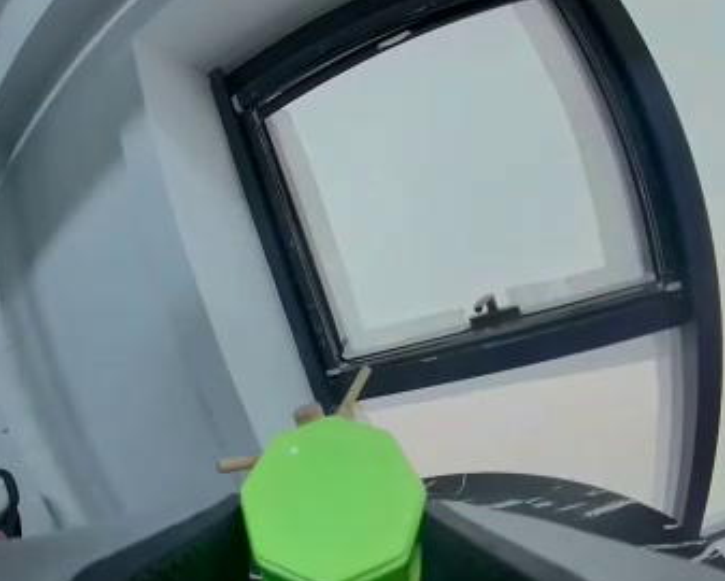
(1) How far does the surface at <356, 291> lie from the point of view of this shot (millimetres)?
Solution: About 859 millimetres.
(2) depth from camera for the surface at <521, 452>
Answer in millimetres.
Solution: About 754 millimetres.
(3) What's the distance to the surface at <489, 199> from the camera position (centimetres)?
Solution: About 74.1 centimetres.
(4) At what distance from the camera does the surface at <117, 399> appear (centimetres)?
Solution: About 66.9 centimetres.
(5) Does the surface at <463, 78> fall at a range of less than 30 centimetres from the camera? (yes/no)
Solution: No.
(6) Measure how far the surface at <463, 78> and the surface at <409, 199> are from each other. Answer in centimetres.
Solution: About 32.1 centimetres.
